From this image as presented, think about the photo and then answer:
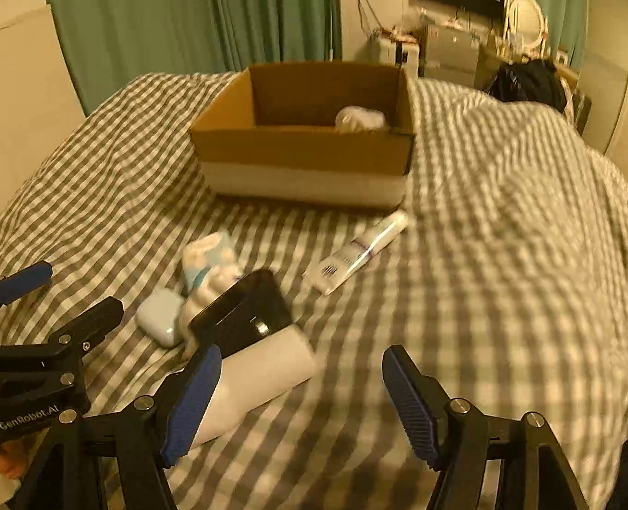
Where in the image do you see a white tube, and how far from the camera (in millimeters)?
(360, 251), 247 millimeters

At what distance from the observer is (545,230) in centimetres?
18.6

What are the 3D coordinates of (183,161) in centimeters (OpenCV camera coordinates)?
(-18.4, -13.6, 36.0)

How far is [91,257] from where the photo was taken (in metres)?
0.20

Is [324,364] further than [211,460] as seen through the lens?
Yes

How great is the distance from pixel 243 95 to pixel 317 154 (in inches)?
7.45

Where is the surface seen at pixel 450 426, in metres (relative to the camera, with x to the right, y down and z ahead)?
(0.041, 0.049, 0.065)

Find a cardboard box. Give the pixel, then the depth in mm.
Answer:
[303,147], 236 mm

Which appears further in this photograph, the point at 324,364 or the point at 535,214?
the point at 535,214

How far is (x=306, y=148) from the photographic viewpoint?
23.7cm

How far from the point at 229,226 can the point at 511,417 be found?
29.8cm

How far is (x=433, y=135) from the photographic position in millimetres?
360

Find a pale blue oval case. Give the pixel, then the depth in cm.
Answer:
(160,316), 20.7 cm

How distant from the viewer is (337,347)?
16.1cm

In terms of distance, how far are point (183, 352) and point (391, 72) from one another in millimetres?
397

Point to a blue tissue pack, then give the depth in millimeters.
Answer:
[206,253], 250 millimeters

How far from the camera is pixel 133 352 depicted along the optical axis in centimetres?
18.4

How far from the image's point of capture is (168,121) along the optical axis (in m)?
0.38

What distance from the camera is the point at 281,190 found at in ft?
0.94

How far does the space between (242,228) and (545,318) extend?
280 mm

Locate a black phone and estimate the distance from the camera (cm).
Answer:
(243,313), 17.4 cm

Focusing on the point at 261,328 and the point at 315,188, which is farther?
the point at 315,188

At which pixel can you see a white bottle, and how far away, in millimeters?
(261, 378), 137 millimeters
